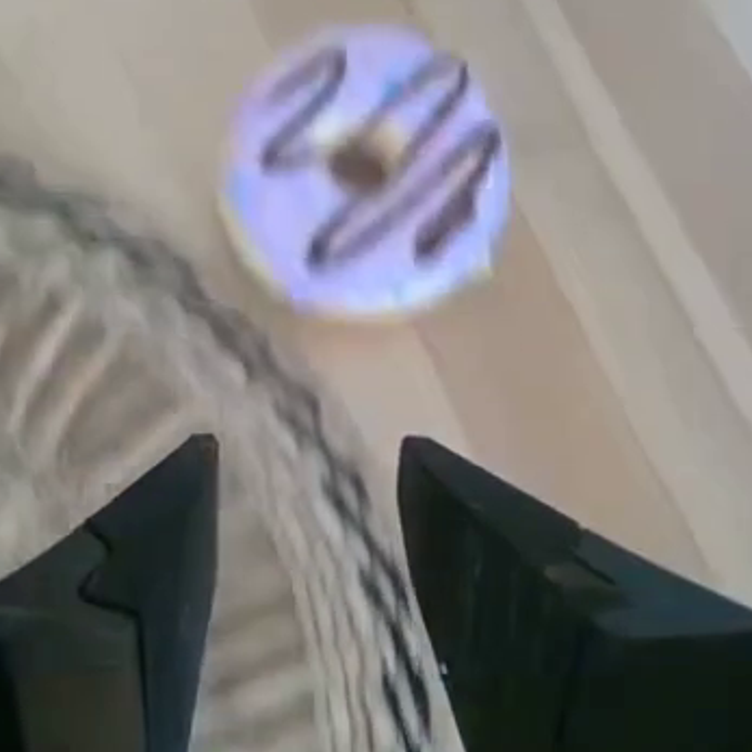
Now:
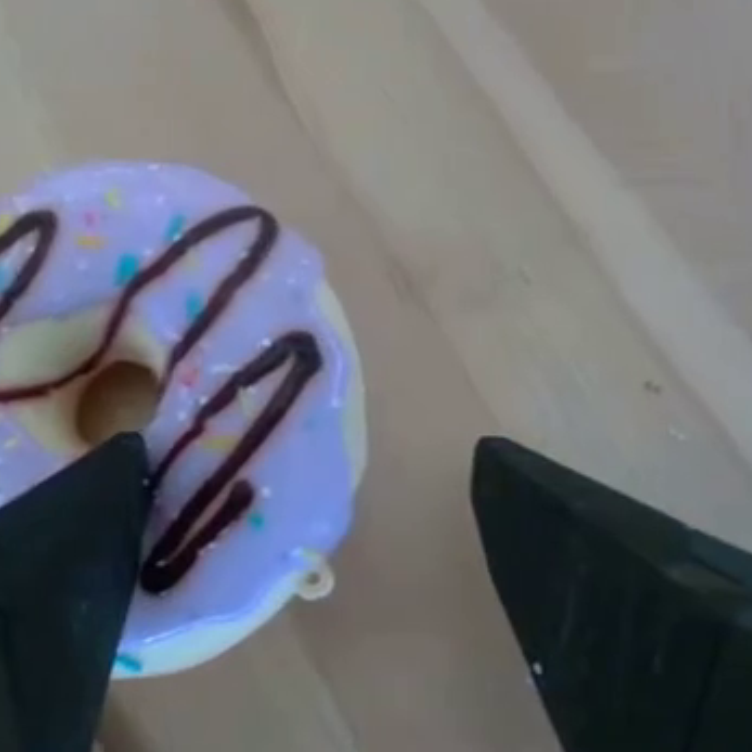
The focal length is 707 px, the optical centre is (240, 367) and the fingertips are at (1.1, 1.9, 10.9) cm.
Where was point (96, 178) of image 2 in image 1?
[365, 36]
